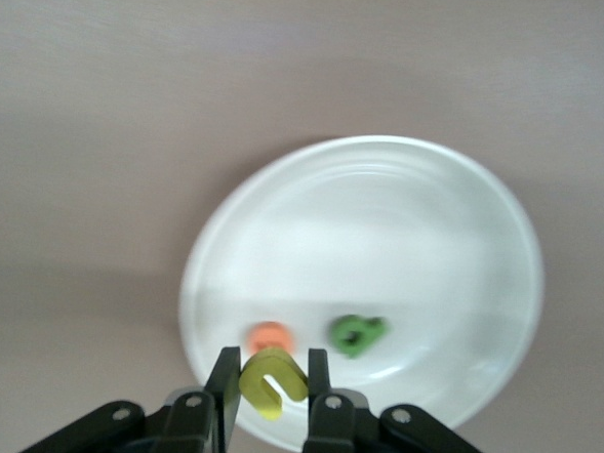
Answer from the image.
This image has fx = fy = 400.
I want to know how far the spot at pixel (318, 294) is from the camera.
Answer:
0.235 meters
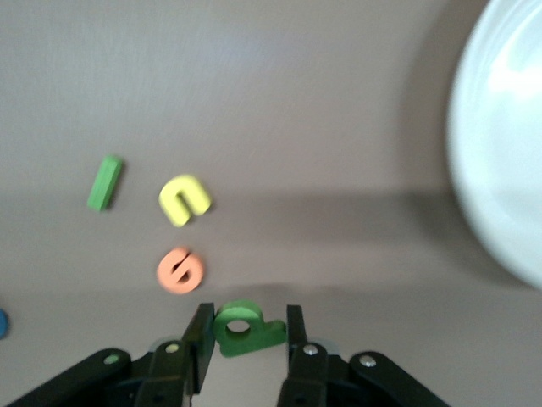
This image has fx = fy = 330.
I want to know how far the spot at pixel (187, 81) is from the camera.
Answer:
0.178 meters
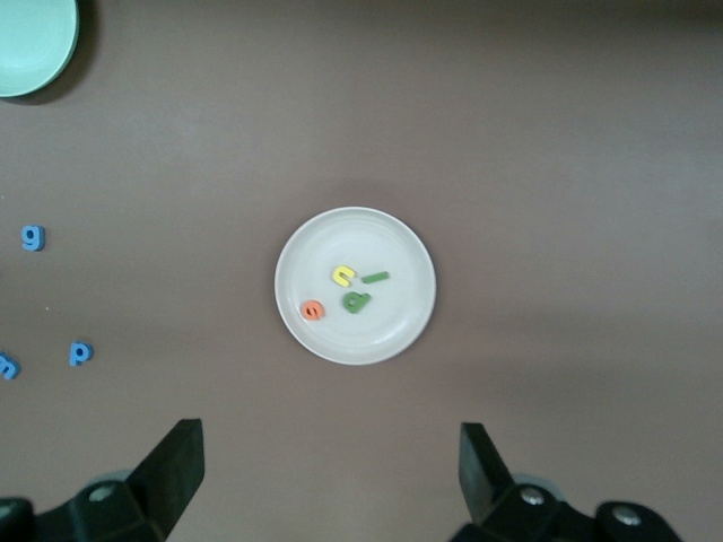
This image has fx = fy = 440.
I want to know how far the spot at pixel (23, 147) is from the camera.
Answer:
0.560 meters
